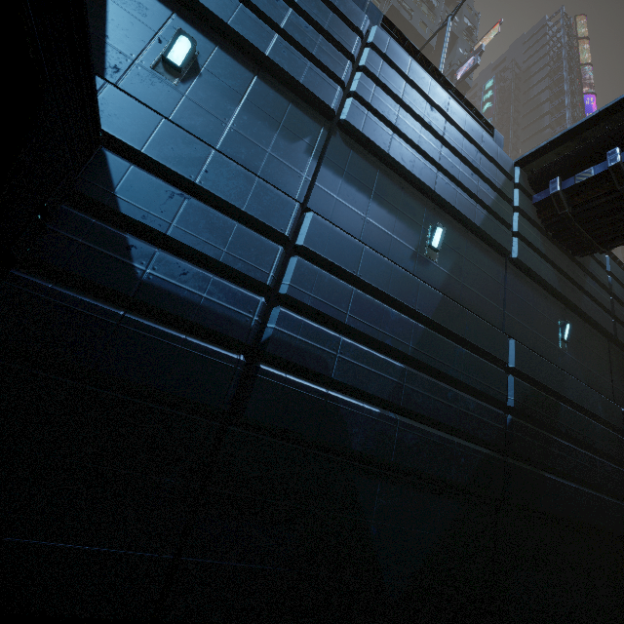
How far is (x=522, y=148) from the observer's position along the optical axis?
47719 millimetres

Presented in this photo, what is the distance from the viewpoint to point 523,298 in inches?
344

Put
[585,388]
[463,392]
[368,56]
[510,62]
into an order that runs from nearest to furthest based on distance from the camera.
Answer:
[463,392], [368,56], [585,388], [510,62]

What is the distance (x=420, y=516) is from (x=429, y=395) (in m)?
2.07

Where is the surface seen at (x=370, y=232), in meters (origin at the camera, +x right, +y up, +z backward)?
(1.18, 1.62, -6.34)

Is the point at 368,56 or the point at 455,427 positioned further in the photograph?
the point at 368,56

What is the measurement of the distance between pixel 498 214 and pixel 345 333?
20.9ft

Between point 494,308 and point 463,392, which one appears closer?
point 463,392

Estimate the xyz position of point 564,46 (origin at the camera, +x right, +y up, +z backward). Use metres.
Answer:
(40.11, 42.29, -49.66)

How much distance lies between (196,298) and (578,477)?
9.97 meters

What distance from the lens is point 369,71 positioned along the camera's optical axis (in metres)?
7.17

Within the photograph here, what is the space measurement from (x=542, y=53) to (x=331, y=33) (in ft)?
233

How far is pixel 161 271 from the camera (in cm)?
403

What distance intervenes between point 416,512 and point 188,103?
25.6ft

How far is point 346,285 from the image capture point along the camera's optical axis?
5480 mm

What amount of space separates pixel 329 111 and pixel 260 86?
1399 millimetres

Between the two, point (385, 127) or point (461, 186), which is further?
point (461, 186)

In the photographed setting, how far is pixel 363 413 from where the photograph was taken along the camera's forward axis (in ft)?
16.7

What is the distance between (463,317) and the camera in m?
6.91

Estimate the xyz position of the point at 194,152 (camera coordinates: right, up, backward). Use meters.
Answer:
(-1.73, 2.35, -4.61)

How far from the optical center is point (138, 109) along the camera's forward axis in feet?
14.2

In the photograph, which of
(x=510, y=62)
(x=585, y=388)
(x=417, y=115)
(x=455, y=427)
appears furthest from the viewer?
(x=510, y=62)

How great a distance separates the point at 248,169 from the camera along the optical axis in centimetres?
525
